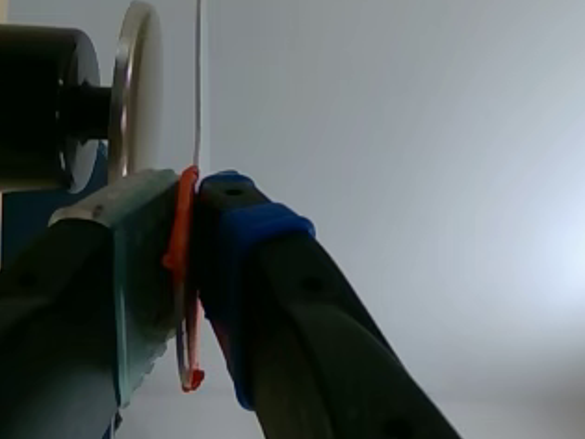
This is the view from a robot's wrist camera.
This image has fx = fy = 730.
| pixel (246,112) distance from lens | 1.39 metres |
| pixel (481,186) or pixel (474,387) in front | pixel (481,186) |
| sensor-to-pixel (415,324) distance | 2.24 metres |
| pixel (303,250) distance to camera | 0.10 metres |
